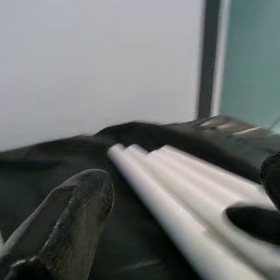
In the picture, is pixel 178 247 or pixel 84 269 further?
pixel 178 247

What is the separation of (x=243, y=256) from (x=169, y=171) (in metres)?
0.178

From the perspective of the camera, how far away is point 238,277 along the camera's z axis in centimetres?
18.7

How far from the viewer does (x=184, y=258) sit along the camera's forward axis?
0.243 meters

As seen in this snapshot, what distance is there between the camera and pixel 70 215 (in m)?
0.069

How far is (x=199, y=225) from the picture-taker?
0.817ft

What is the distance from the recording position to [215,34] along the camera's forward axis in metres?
0.815

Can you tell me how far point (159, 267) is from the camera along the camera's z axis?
24.0cm

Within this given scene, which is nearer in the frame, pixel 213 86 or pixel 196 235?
pixel 196 235

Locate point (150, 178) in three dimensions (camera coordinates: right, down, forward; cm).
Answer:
(1.4, 5.0, 34.4)

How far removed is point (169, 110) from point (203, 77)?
16.2 cm

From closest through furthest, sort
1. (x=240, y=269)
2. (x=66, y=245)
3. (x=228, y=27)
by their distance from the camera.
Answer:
1. (x=66, y=245)
2. (x=240, y=269)
3. (x=228, y=27)

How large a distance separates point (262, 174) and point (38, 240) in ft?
0.271

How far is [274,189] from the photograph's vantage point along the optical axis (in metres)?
0.093

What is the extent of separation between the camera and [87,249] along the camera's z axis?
0.077 metres

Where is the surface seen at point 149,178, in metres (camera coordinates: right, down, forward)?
(0.013, 0.050, 0.343)

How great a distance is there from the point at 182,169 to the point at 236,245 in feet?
0.542

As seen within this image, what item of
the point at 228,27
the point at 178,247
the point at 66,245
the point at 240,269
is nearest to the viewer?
the point at 66,245

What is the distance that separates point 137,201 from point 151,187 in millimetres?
31

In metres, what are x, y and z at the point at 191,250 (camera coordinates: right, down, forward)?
(0.045, 0.098, 0.228)

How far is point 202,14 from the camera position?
77.6 centimetres

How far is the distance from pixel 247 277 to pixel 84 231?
6.39 inches

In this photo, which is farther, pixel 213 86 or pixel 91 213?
pixel 213 86
